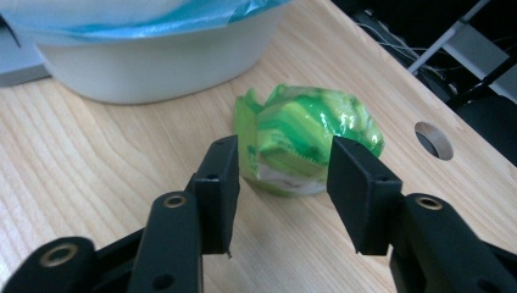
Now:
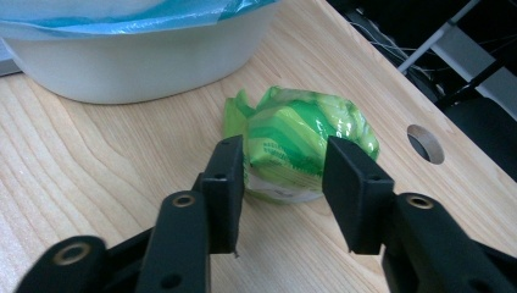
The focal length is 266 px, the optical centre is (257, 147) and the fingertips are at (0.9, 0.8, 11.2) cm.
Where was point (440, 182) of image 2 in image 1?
[449, 178]
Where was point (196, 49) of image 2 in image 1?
[208, 51]
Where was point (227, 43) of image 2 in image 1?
[236, 45]
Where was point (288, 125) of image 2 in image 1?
[294, 118]
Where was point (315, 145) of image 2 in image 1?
[319, 137]
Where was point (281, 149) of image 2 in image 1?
[287, 139]
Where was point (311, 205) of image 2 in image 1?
[318, 198]
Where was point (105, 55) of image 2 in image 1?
[126, 58]
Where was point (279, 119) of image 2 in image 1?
[286, 112]
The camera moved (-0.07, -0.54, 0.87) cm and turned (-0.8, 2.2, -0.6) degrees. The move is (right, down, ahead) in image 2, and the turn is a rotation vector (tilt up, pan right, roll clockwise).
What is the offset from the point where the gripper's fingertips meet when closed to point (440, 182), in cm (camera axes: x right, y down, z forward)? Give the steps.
Match in image 1: (449, 178)
Lens distortion: small
With the camera's turn undone = (449, 178) rotated by (0.8, -2.2, 0.6) degrees = (433, 175)
Shift in x = 433 − 440 = -7 px, too small to triangulate
Depth by eye ≈ 25.6 cm
Right of the camera ≈ 17.9 cm
Down from the camera ≈ 3.4 cm
From the fingertips = (right, down, depth) − fingertips = (17.9, 3.4, 25.6) − (0.9, 0.8, 11.2) = (17.0, 2.6, 14.4) cm
Would closing now pinch that exact spot? no
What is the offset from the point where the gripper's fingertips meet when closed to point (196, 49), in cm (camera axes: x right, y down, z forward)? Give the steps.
Match in image 1: (208, 51)
Lens distortion: small
With the camera's turn undone = (208, 51) rotated by (0.8, -2.2, 0.6) degrees = (198, 45)
Shift in y = 45 − 49 = -4 px, too small to triangulate
Depth by eye ≈ 15.7 cm
Right of the camera = (x − centre x) × depth / focal length = (196 − 257) × 15.7 / 266 = -3.6 cm
Down from the camera = (y − centre y) × depth / focal length = (49 − 147) × 15.7 / 266 = -5.8 cm
From the fingertips = (right, down, depth) − fingertips = (-3.6, -5.8, 15.7) − (0.9, 0.8, 11.2) = (-4.5, -6.6, 4.5) cm
Would closing now pinch that exact spot? no
